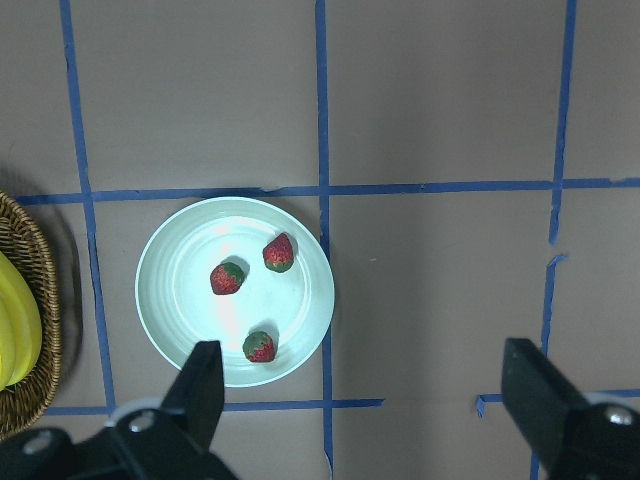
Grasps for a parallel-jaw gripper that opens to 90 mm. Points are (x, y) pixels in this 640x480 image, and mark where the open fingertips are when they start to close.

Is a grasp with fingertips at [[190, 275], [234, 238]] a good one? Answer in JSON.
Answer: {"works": false, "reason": "slips"}

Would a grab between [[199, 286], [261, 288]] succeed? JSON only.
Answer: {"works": true}

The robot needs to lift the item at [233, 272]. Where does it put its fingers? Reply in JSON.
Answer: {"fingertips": [[207, 260], [251, 288]]}

